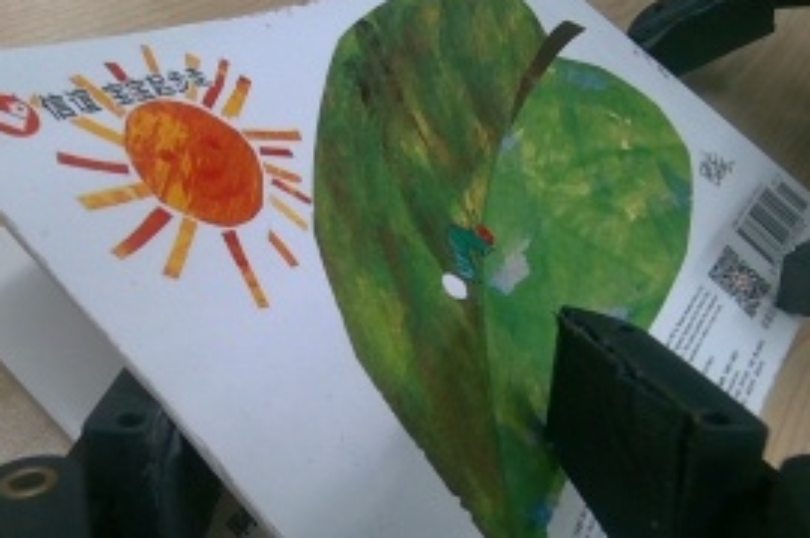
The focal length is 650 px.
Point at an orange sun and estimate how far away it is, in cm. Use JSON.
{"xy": [198, 165], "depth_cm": 9.2}
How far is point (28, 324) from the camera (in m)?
0.120
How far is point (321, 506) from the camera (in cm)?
7.6
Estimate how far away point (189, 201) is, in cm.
8.8
